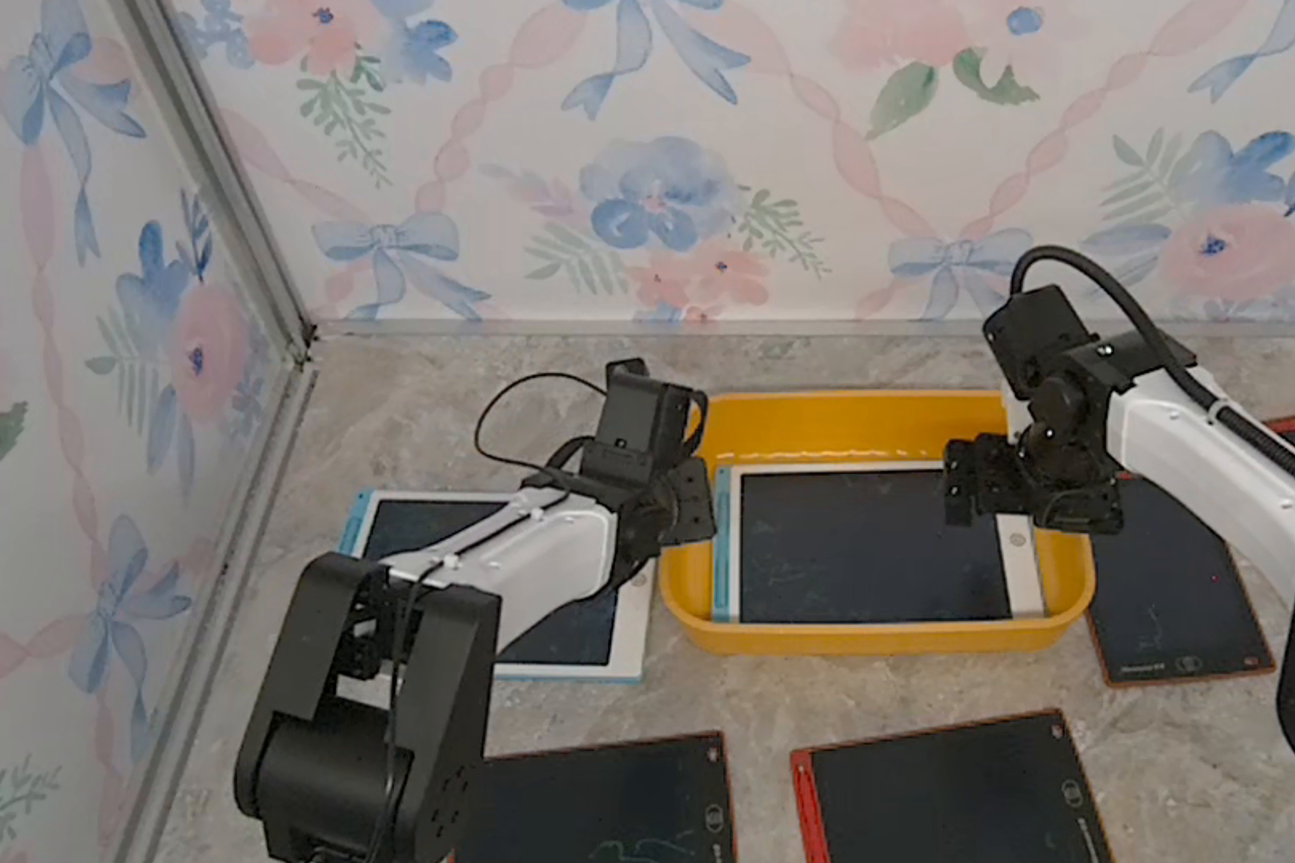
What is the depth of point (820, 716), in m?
0.961
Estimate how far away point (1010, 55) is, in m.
1.031
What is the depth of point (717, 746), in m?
0.942
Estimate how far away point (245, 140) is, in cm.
108.8
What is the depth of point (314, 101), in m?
1.062
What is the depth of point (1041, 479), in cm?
86.0
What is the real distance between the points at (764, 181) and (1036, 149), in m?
0.255
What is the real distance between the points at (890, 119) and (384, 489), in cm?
57.4
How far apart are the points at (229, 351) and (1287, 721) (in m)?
0.993
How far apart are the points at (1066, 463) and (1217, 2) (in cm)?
44.7
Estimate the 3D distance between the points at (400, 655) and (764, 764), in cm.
42.7
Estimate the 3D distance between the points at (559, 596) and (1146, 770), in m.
0.511
